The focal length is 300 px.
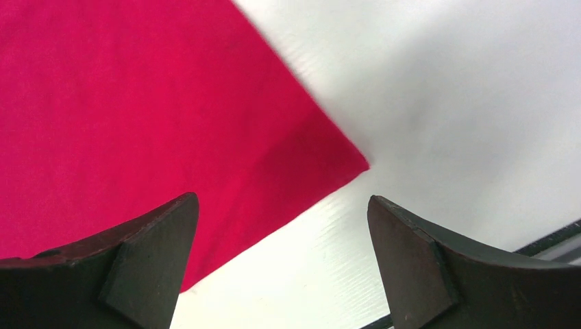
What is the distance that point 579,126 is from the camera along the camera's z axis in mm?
165

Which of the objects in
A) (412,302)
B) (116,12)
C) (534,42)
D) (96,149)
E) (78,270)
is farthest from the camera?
(96,149)

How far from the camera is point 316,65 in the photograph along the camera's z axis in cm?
17.9

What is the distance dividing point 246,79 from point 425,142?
116 millimetres

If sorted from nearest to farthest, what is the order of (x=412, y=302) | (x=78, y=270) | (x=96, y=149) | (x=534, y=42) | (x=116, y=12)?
1. (x=78, y=270)
2. (x=412, y=302)
3. (x=534, y=42)
4. (x=116, y=12)
5. (x=96, y=149)

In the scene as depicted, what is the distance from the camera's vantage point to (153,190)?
21.3 cm

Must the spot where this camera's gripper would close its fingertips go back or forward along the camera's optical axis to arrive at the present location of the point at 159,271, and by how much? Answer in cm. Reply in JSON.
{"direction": "back", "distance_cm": 4.6}

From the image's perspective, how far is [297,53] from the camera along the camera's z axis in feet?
0.586

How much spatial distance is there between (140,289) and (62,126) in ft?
0.600

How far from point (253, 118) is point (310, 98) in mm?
38

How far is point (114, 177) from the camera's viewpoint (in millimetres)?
216

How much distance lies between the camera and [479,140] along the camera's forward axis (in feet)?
0.573

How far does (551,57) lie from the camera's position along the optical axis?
0.523ft

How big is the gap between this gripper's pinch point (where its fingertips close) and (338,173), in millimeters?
56

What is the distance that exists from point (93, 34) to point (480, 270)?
24.0 cm

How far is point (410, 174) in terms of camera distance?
0.185 metres

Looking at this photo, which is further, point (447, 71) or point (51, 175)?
point (51, 175)

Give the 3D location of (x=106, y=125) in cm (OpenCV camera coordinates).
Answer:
(-12.8, -2.7, 20.7)

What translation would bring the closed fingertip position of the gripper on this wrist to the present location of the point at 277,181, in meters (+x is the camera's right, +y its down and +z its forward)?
(-0.004, -0.007, 0.049)

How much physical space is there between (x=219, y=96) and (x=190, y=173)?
0.057 m

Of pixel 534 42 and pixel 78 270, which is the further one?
pixel 534 42

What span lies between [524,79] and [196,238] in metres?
0.229

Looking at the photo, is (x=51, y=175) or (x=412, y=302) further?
(x=51, y=175)

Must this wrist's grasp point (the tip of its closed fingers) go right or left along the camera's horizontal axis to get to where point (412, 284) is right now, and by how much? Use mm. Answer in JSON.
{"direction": "right", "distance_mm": 44}

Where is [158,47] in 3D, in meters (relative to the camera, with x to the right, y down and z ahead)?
(-0.083, -0.075, 0.190)

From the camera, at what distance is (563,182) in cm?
17.3

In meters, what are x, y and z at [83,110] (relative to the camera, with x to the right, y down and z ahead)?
(-0.144, -0.038, 0.207)
